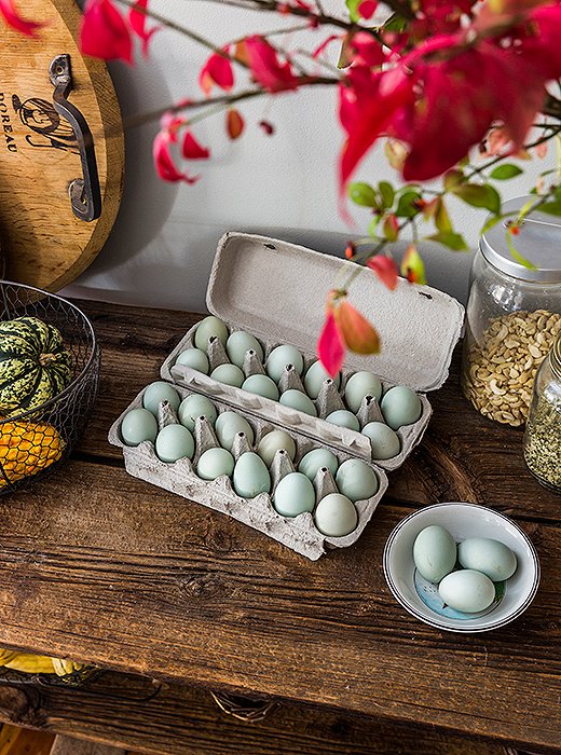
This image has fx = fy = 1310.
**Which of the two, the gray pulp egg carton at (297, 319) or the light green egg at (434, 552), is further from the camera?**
the gray pulp egg carton

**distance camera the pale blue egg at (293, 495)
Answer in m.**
1.28 metres

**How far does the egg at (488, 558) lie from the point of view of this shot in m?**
1.24 metres

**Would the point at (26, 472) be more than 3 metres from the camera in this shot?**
nope

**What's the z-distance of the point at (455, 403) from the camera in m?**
1.44 metres

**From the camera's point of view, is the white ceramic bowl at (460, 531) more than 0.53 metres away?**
yep

